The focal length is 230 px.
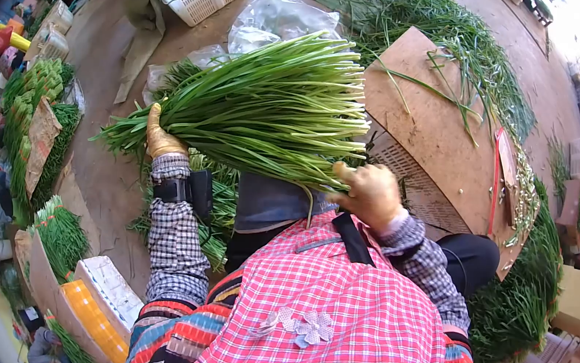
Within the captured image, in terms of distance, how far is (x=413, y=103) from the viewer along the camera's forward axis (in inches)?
17.93

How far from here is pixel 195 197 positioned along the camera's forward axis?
34.7cm

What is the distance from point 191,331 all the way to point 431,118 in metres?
0.597

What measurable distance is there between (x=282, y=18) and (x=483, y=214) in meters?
1.124

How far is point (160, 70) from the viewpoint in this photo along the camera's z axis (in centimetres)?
84.6

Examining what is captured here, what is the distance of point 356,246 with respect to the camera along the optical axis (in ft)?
1.007

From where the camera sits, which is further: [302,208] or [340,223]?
[302,208]

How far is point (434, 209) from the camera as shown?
1.901ft

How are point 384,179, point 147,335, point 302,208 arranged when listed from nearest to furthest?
1. point 147,335
2. point 384,179
3. point 302,208

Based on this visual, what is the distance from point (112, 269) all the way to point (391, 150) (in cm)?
135.4

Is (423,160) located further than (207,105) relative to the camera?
Yes

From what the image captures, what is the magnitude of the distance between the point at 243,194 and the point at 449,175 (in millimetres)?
473

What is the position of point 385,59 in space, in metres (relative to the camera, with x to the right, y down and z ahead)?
(0.234, -0.299, 0.457)

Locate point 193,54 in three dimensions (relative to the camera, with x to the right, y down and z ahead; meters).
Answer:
(-0.419, -0.554, 0.799)

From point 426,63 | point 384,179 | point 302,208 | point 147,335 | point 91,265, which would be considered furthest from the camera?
point 91,265

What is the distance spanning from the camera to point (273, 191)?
1.344 ft

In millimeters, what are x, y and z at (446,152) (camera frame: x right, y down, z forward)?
(377, -71, 442)

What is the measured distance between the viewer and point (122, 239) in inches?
34.79

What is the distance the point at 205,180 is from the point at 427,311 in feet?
1.179

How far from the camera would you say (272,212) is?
40.8 cm

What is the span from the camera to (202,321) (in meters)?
0.171

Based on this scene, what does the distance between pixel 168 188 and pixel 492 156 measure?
2.576 feet

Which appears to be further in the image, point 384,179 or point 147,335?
point 384,179
